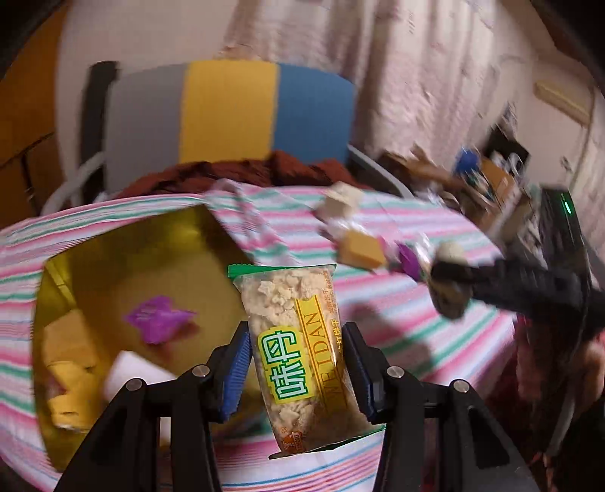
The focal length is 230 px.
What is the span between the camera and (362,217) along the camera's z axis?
0.480 meters

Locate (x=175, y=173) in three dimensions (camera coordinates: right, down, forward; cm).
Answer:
(-35.8, -26.7, 57.9)

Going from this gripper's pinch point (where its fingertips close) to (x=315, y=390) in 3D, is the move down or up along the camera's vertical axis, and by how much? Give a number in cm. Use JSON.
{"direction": "down", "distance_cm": 2.3}

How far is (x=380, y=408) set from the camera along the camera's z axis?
0.064m

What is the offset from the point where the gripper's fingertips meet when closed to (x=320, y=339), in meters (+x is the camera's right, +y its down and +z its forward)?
(0.011, 0.000, -0.026)

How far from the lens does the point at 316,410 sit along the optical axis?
0.300 ft

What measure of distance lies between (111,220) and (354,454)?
0.514 m

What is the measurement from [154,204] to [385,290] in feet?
1.476

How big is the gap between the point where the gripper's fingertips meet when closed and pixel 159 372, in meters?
0.144

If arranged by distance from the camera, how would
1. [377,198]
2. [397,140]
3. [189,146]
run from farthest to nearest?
[397,140] → [189,146] → [377,198]

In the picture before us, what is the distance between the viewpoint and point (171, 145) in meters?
0.753

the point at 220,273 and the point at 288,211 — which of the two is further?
the point at 288,211

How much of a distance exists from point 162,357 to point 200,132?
2.874 feet

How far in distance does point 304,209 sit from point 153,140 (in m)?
0.762

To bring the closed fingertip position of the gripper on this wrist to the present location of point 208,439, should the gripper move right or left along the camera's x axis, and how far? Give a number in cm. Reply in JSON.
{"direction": "left", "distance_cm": 2.5}

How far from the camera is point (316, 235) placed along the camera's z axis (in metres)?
0.400

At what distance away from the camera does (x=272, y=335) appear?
0.105 meters

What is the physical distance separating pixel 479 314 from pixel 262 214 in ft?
1.487

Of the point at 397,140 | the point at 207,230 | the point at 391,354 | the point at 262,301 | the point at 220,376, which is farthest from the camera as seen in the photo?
the point at 397,140

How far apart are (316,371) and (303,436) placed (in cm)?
3.3

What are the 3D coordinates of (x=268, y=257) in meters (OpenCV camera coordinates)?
(-0.040, -0.009, 0.324)

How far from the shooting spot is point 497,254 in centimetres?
55.0

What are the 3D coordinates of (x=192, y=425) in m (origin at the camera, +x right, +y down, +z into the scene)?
(-0.030, 0.046, 0.050)

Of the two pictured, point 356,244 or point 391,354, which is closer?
point 391,354

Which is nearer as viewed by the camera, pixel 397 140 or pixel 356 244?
pixel 356 244

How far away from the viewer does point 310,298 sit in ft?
0.369

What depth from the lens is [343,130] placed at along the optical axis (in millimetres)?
933
